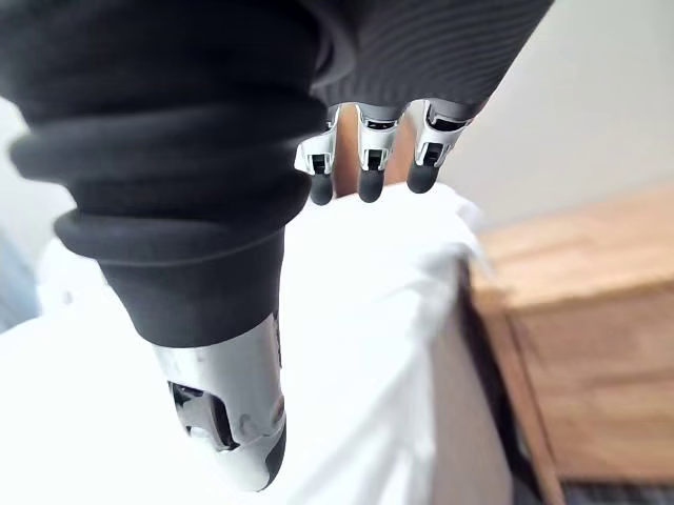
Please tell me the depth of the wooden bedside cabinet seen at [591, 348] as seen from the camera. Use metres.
Around 0.453 metres
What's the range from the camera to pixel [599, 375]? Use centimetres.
Around 44.9 centimetres
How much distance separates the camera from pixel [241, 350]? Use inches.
Around 2.6 inches
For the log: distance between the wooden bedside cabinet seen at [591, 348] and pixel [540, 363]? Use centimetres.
Around 6.9 centimetres
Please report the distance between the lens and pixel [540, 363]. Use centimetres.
Around 47.5 centimetres
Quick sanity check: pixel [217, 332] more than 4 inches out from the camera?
No
